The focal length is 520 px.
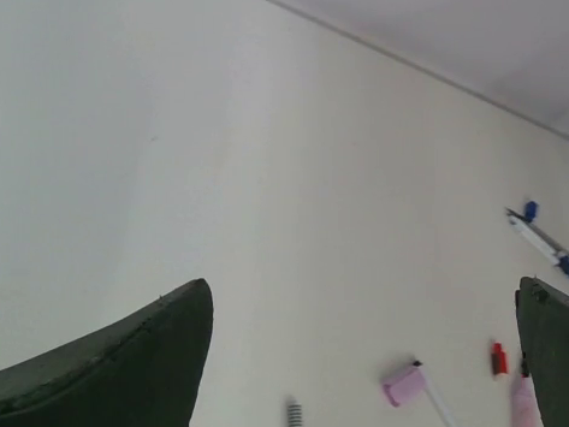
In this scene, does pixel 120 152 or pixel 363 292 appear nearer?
pixel 120 152

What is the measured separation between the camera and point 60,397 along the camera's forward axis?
0.266ft

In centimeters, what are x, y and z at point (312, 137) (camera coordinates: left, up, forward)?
(-3.1, 8.1, 55.6)

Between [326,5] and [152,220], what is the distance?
38.7 centimetres

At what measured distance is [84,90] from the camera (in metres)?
0.472

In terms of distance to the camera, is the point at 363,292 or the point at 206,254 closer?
the point at 206,254

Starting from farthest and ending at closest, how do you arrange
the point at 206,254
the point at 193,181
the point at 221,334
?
the point at 193,181 → the point at 206,254 → the point at 221,334

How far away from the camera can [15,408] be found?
2.84 inches

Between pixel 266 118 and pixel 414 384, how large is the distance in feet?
0.983

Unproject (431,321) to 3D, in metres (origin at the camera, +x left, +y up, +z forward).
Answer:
(-0.149, -0.110, 0.505)

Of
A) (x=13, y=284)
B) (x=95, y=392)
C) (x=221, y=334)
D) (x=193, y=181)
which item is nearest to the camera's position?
(x=95, y=392)

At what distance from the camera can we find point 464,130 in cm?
68.4

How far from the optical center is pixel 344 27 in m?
0.687

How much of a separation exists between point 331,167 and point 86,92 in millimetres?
235

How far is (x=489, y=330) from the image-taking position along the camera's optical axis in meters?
0.530

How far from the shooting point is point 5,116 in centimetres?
43.3

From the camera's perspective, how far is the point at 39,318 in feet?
1.226

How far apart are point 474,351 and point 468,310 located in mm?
45

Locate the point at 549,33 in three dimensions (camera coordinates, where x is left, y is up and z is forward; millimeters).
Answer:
(-365, 251, 669)

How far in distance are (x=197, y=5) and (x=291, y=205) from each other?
249mm

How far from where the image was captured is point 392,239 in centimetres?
53.5

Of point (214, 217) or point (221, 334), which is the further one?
point (214, 217)

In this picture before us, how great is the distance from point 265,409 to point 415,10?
524mm
